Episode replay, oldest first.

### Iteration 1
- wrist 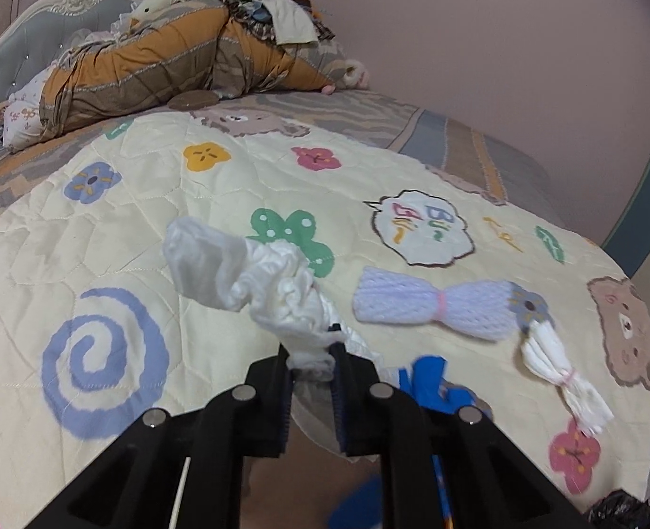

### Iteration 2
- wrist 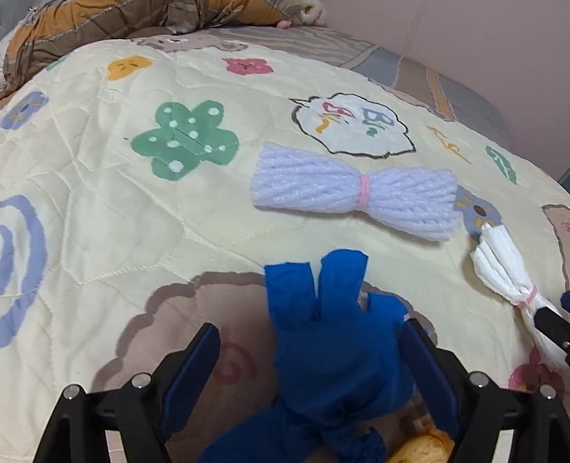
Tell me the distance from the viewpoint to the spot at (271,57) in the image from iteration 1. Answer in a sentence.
Seen from the camera, the spot at (271,57) in the image from iteration 1 lies at a depth of 33.1 inches.

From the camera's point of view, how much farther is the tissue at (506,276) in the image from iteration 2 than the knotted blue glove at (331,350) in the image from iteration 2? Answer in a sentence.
The depth gap between the knotted blue glove at (331,350) in the image from iteration 2 and the farther tissue at (506,276) in the image from iteration 2 is 1.8 inches.

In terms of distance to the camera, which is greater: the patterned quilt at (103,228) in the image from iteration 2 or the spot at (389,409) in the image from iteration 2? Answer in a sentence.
Between the spot at (389,409) in the image from iteration 2 and the patterned quilt at (103,228) in the image from iteration 2, the one that lies farther from the camera is the patterned quilt at (103,228) in the image from iteration 2.

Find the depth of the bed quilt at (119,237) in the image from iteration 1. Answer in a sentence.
The bed quilt at (119,237) in the image from iteration 1 lies at roughly 8.8 inches from the camera.

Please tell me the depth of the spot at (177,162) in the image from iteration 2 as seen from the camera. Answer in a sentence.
The spot at (177,162) in the image from iteration 2 appears at a camera distance of 7.8 inches.

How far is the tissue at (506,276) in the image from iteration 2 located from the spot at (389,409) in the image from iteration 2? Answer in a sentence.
The real-world distance between the tissue at (506,276) in the image from iteration 2 and the spot at (389,409) in the image from iteration 2 is approximately 5.8 inches.

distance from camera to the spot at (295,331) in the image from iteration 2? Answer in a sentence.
Seen from the camera, the spot at (295,331) in the image from iteration 2 lies at a depth of 4.7 inches.

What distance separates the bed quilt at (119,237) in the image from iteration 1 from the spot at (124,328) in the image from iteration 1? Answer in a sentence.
As the crow flies, the bed quilt at (119,237) in the image from iteration 1 to the spot at (124,328) in the image from iteration 1 is 3.9 inches.

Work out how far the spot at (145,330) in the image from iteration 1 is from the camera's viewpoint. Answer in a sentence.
Looking through the camera, the spot at (145,330) in the image from iteration 1 is about 7.1 inches away.

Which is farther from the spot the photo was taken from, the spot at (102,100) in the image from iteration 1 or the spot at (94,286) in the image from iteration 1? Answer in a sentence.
Of the spot at (102,100) in the image from iteration 1 and the spot at (94,286) in the image from iteration 1, the one sitting further away is the spot at (102,100) in the image from iteration 1.

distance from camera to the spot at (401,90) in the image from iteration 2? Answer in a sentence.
The spot at (401,90) in the image from iteration 2 sits 24.0 inches from the camera.

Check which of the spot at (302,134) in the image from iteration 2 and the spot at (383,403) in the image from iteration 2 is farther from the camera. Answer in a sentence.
Between the spot at (302,134) in the image from iteration 2 and the spot at (383,403) in the image from iteration 2, the more distant from the lens is the spot at (302,134) in the image from iteration 2.

